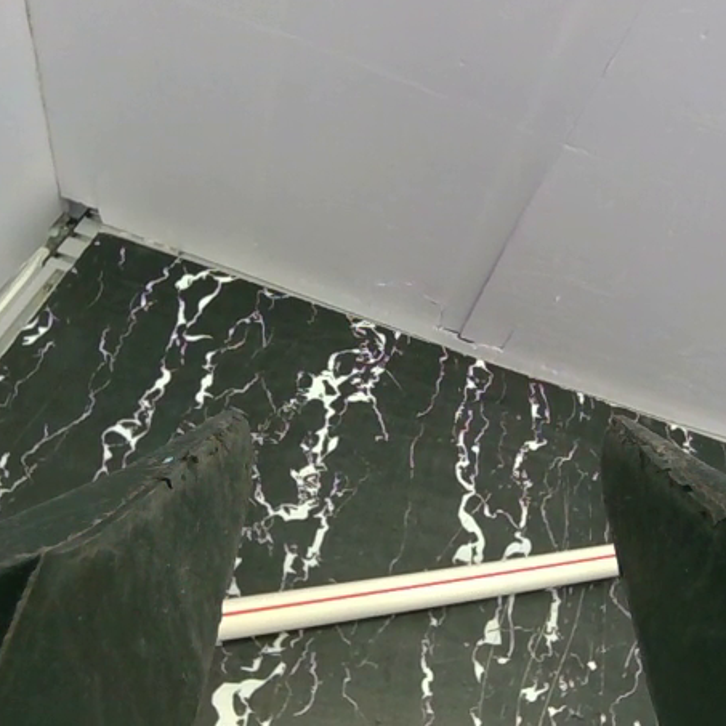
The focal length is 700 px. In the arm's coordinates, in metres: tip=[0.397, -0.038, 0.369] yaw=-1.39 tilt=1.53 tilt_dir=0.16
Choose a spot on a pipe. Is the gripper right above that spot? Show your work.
Pipe: pixel (313, 606)
Spot straight below the gripper: (266, 717)
Gap right in the image ≈ 0.019 m
Gap up in the image ≈ 0.064 m
Image right, in the arm's axes = (cos(yaw), sin(yaw)) = (cos(-1.39), sin(-1.39)) = (0.180, -0.984)
Image up, in the arm's axes = (-sin(yaw), cos(yaw)) = (0.984, 0.180)
Move = gap right × image right + gap up × image up = 0.019 × (0.180, -0.984) + 0.064 × (0.984, 0.180) = (0.066, -0.007) m
Target = tip + move = (0.397, -0.038) + (0.066, -0.007) = (0.463, -0.045) m
Length of the move = √(0.066² + (-0.007)²) = 0.066 m
Lined up (within 0.02 m)? 0.066 ≥ 0.02, so no
